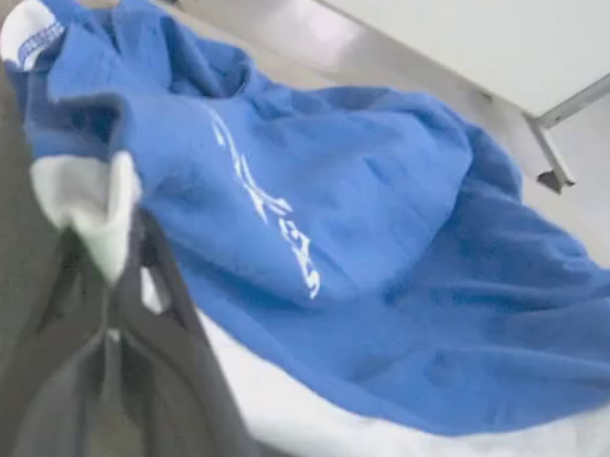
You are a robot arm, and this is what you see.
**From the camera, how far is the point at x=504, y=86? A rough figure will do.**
164 centimetres

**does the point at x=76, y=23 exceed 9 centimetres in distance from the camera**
Yes

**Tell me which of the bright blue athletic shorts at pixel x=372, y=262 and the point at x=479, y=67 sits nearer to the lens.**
The bright blue athletic shorts at pixel x=372, y=262

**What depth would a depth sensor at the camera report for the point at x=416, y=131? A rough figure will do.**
32 centimetres

